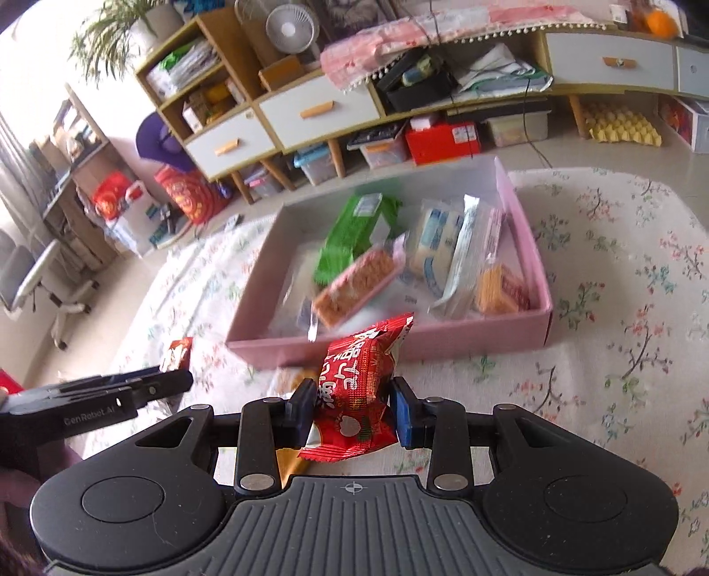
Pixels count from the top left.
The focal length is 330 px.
Q1. Next: the pink box at (442, 339) or the green packet at (349, 235), which is closer to the camera?
A1. the pink box

Q2. Need depth of the pink bar at (359, 288) from the camera. In cm, please.
A2. 24.7 cm

Q3. How wide does the pink bar at (359, 288) measure? In cm, please.
A3. 2.8 cm

Q4. How big is the pink bar at (359, 288) along its longest side? In cm, please.
A4. 7.3 cm

Q5. how far is the pink box at (442, 339) from the red snack packet at (361, 381) in real life
In cm, please.
A5. 10.5 cm

Q6. Measure the straight-line distance from the green packet at (349, 235) to the pink bar at (359, 288). In cm, please.
A6. 6.7 cm

